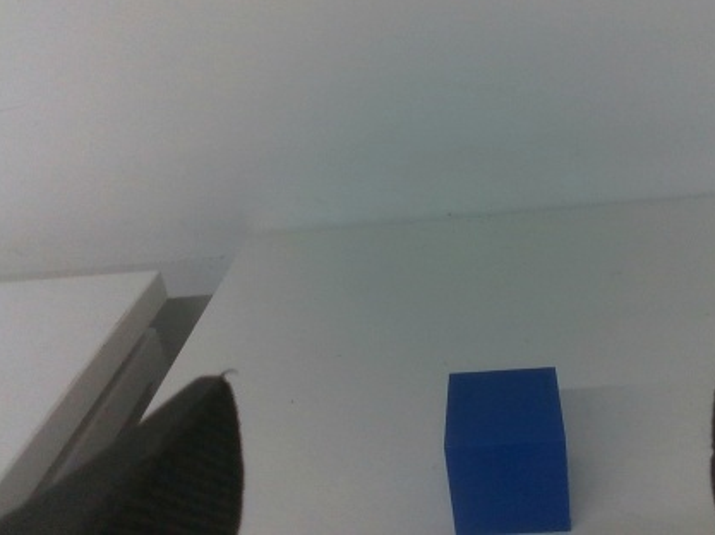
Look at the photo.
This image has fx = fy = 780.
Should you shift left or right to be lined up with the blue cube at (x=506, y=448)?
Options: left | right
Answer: right
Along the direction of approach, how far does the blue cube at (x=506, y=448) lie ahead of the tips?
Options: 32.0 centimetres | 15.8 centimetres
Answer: 15.8 centimetres
